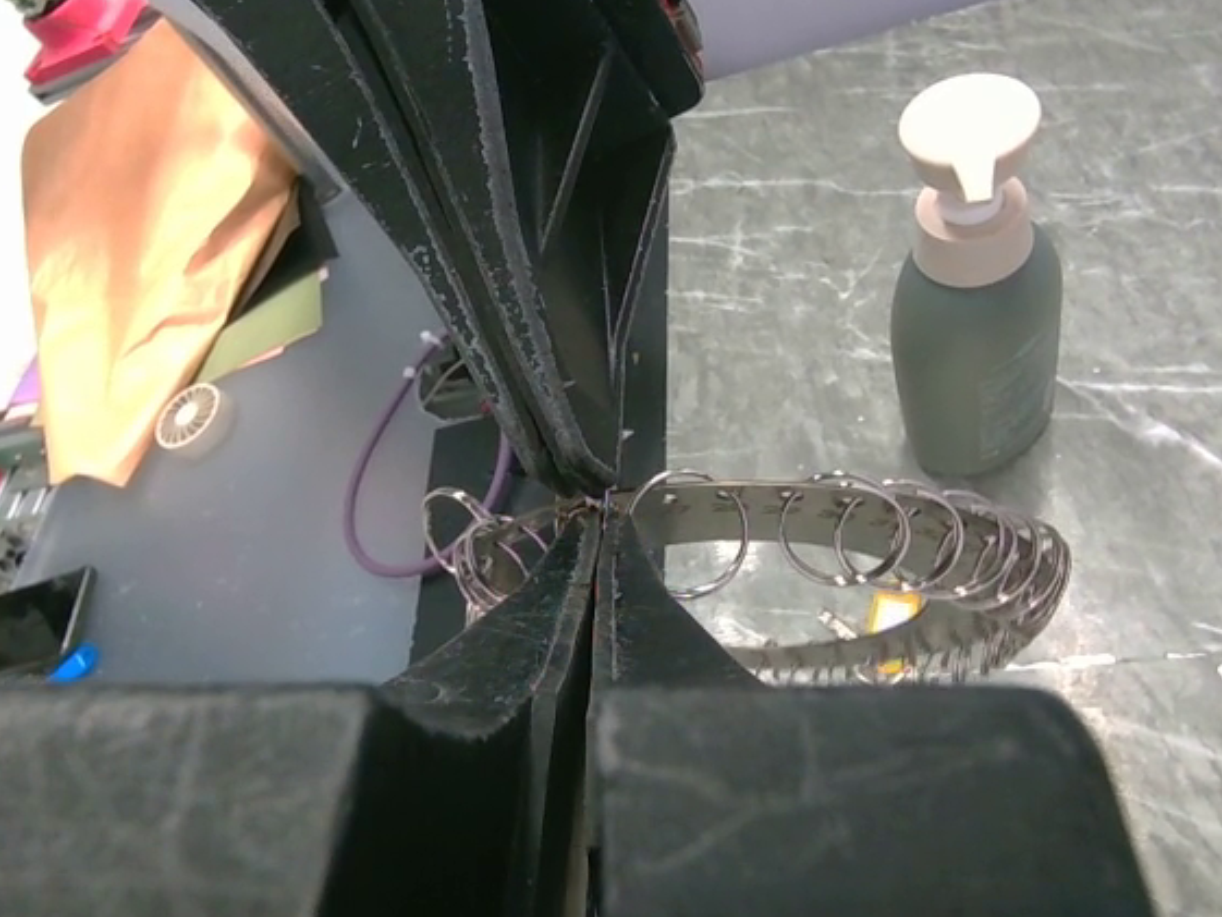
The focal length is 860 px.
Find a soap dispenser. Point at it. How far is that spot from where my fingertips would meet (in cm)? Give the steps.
Where the fingertips would meet: pixel (601, 531), depth ~ 14.9 cm
Soap dispenser: pixel (976, 299), depth ~ 34.8 cm
Ahead = object depth - fingertip depth = 34.8 - 14.9 = 19.9 cm
Right of the fingertips ~ 14.6 cm
Down from the fingertips ~ -6.9 cm
Total distance = sqrt(ahead**2 + right**2 + down**2) = sqrt(19.9**2 + 14.6**2 + (-6.9)**2) = 25.6 cm
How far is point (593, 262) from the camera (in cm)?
15.6
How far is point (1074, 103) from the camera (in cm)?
56.3
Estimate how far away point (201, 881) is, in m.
0.030
